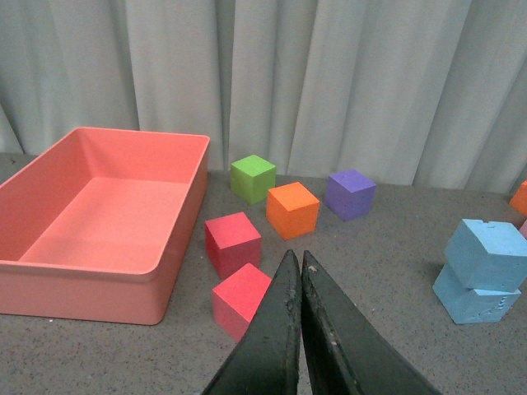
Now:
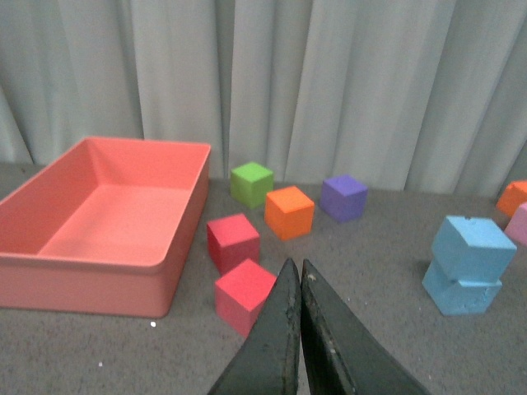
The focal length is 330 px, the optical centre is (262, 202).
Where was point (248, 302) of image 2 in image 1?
[248, 311]
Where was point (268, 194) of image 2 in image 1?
[270, 190]
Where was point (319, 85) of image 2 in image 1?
[326, 73]
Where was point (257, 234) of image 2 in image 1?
[258, 235]
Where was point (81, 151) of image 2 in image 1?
[72, 141]
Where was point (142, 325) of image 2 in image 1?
[134, 333]
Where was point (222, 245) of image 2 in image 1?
[221, 247]
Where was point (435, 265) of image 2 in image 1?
[448, 270]
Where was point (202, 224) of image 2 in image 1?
[201, 221]
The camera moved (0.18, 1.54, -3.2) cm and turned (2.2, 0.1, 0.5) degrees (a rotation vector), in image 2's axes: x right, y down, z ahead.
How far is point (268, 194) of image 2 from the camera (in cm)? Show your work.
Same point in image 1: (270, 190)
Lens distortion: small
Without the rotation = (270, 190) rotated by (-2.2, -0.1, -0.5) degrees = (269, 203)
Shift in y = 203 - 194 = 9 px, too small to triangulate
Estimated depth: about 56.6 cm
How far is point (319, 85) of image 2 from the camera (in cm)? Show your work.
Same point in image 1: (326, 73)
Lens distortion: small
Without the rotation = (326, 73) rotated by (-2.2, -0.1, -0.5) degrees = (323, 87)
Shift in x = 323 - 319 = 4 px, too small to triangulate
Estimated depth: about 60.7 cm
